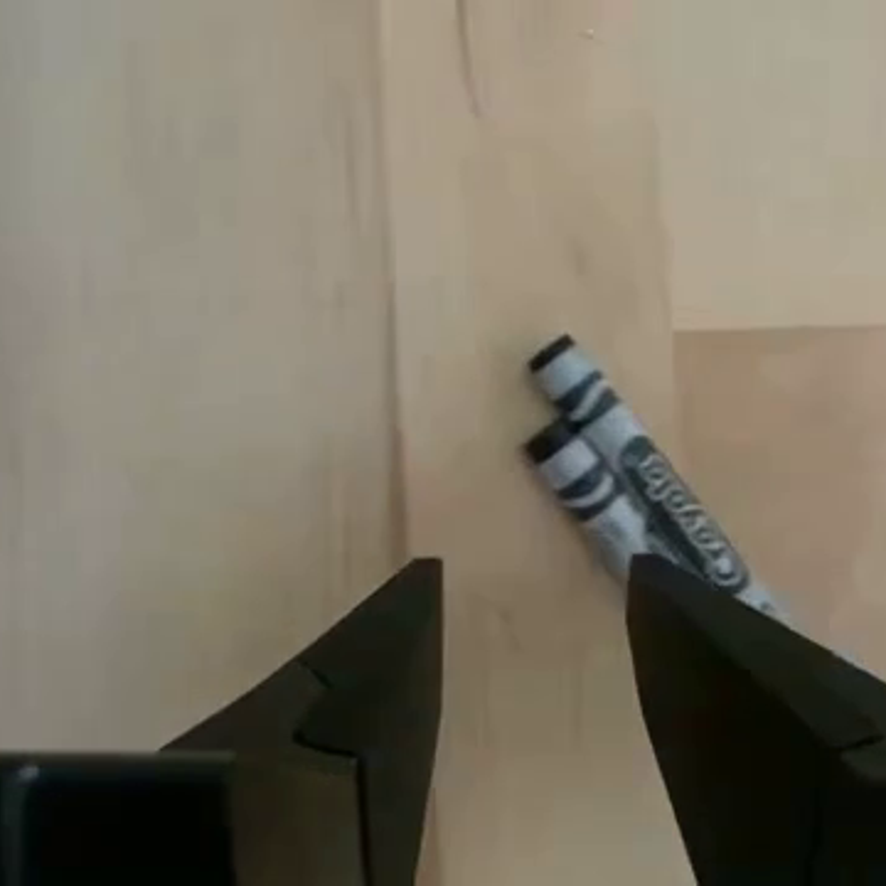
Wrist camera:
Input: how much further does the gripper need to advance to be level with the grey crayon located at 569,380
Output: 2.5 cm more.
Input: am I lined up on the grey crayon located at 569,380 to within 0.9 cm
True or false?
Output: false
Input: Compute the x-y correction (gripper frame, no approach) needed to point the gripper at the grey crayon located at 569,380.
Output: The gripper should go 0.5 cm right and 2.2 cm up.
